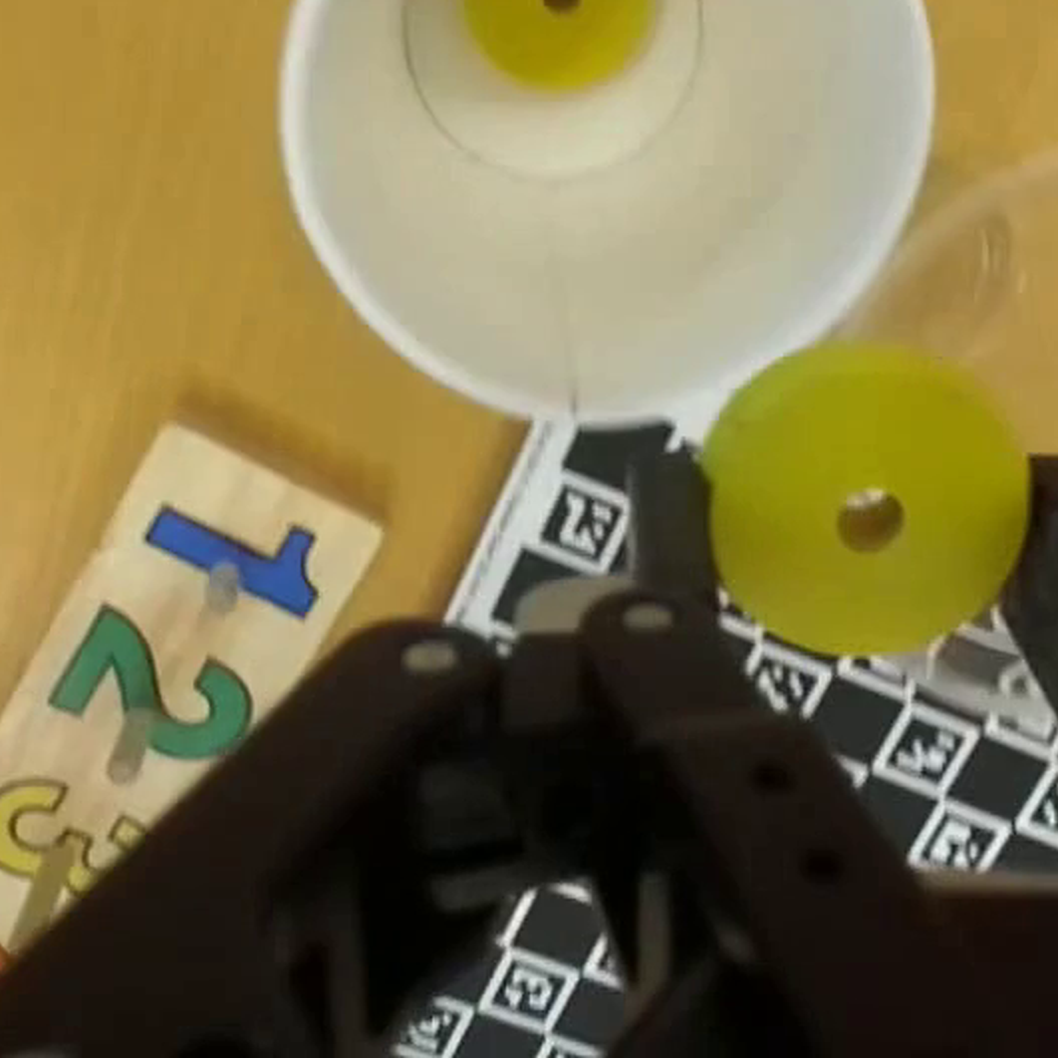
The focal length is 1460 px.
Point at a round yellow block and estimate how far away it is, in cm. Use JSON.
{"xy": [861, 457], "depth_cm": 15.7}
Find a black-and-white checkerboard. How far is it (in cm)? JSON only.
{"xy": [977, 795], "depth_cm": 35.4}
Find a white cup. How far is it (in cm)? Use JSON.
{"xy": [596, 244], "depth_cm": 27.1}
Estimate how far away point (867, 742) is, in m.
0.349
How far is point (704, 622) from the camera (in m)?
0.127
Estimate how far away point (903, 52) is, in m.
0.202
